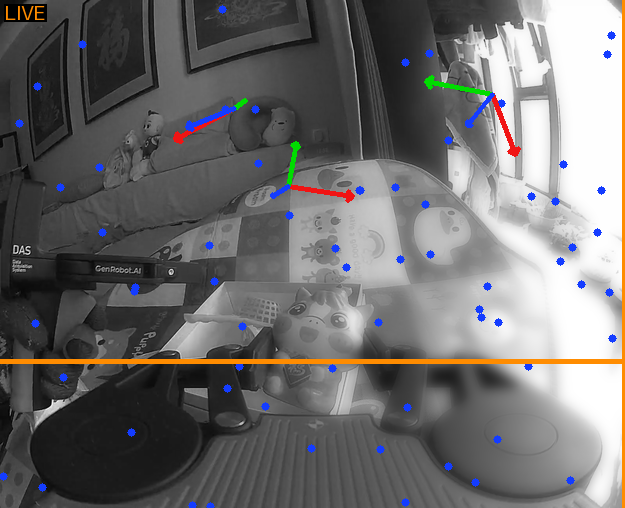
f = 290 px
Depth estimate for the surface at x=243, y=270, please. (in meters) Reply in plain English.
In camera coordinates, the surface at x=243, y=270 has a depth of 0.52 m.
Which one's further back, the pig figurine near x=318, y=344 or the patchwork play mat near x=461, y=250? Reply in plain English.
Of the two, the pig figurine near x=318, y=344 and the patchwork play mat near x=461, y=250, the farther is the patchwork play mat.
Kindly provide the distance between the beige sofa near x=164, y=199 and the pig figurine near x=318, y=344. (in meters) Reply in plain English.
As the crow flies, the beige sofa near x=164, y=199 to the pig figurine near x=318, y=344 is 1.45 m.
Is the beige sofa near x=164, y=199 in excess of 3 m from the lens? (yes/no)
No.
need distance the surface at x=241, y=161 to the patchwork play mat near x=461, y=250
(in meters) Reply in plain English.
The surface at x=241, y=161 and the patchwork play mat near x=461, y=250 sit about 1.03 m from each other.
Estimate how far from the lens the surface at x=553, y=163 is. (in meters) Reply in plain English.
The range from the camera to the surface at x=553, y=163 is 1.82 m.
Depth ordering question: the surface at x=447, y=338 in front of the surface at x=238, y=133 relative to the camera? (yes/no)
Yes.
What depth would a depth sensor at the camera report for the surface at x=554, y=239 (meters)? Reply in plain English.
In camera coordinates, the surface at x=554, y=239 has a depth of 1.55 m.
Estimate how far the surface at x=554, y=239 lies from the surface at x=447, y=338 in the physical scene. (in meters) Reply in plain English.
The actual distance between the surface at x=447, y=338 and the surface at x=554, y=239 is close to 1.96 m.
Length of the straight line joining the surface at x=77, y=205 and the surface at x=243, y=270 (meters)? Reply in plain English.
The distance of the surface at x=77, y=205 from the surface at x=243, y=270 is about 1.73 m.
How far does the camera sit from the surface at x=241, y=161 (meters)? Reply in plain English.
In this image, the depth of the surface at x=241, y=161 is roughly 1.21 m.
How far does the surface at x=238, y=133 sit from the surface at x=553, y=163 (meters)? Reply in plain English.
Measured point to point, the surface at x=553, y=163 and the surface at x=238, y=133 are 2.54 m apart.
